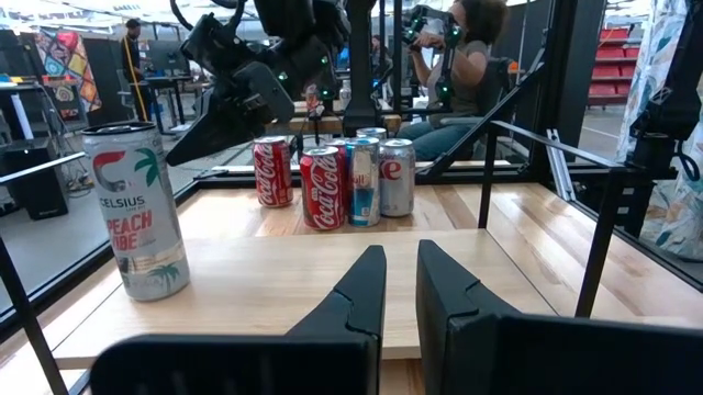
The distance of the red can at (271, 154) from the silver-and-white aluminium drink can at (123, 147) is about 0.336 m.
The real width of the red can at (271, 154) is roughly 0.063 m.
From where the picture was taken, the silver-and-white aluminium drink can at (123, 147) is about 0.293 m away.
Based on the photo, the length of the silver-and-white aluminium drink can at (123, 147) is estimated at 0.164 m.
